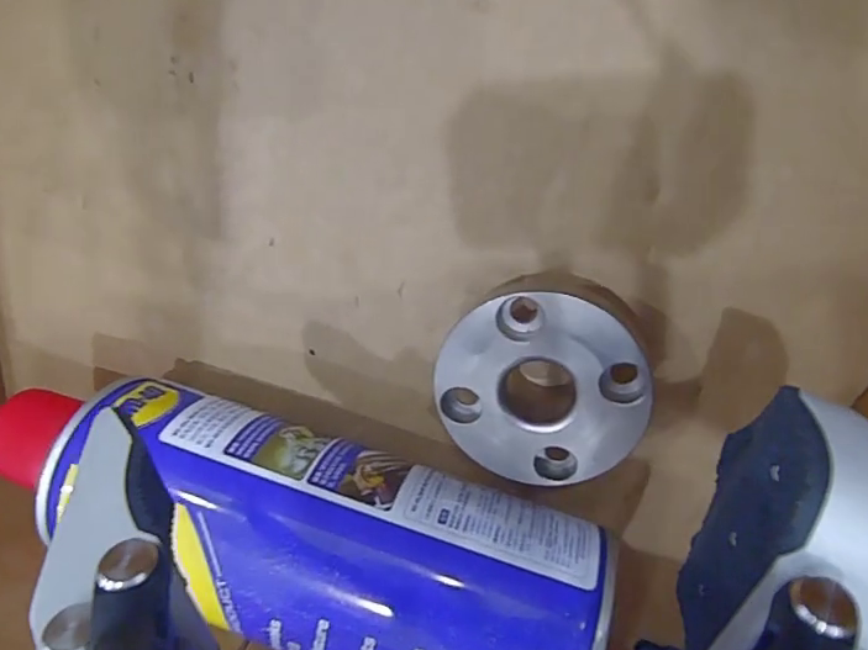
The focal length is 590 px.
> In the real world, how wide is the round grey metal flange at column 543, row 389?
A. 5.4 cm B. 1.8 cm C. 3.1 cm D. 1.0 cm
A. 5.4 cm
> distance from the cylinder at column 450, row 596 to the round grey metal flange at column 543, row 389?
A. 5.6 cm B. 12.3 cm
A. 5.6 cm
